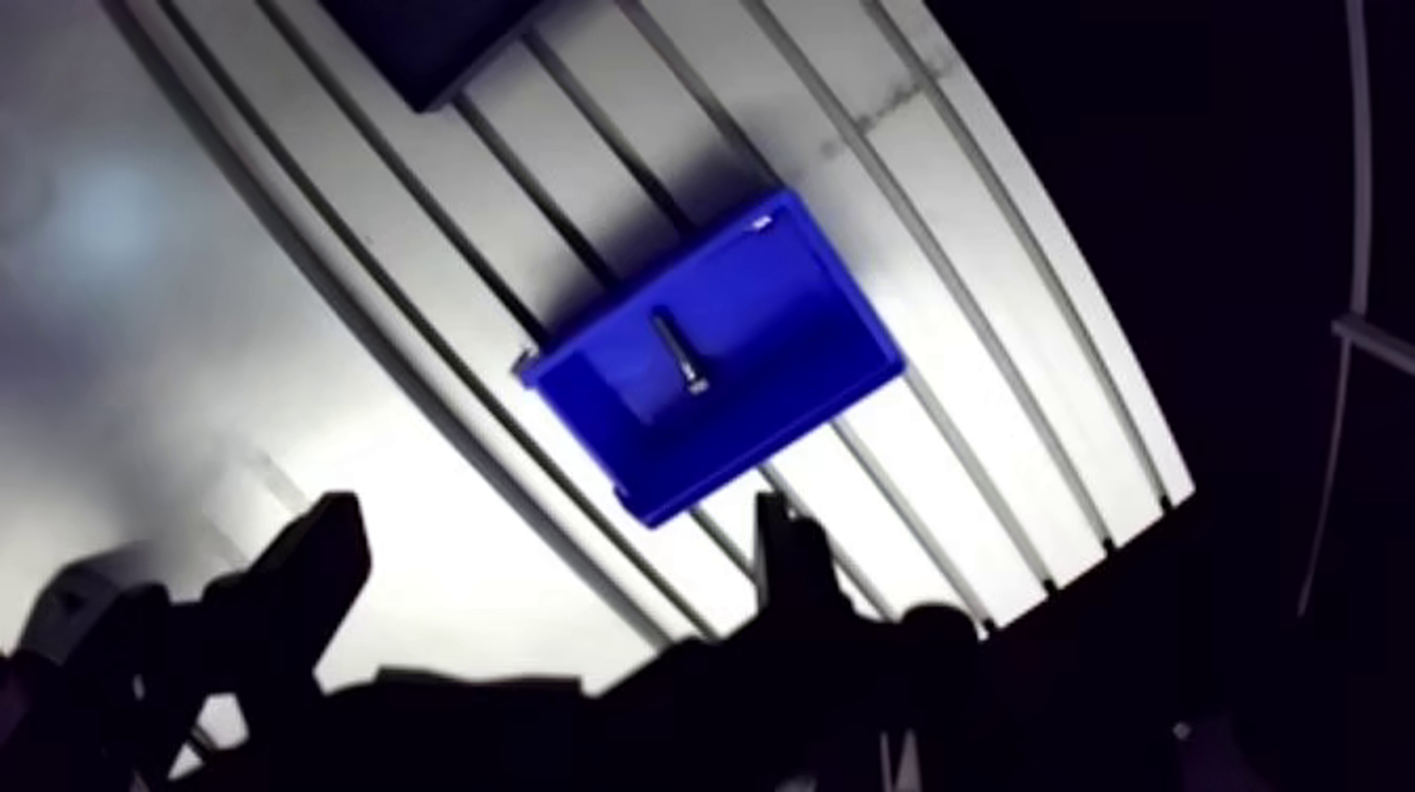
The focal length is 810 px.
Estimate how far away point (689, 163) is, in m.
0.403
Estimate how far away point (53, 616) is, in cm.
48.5
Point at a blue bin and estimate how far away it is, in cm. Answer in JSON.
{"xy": [733, 348], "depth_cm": 43.9}
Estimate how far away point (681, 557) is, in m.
0.492
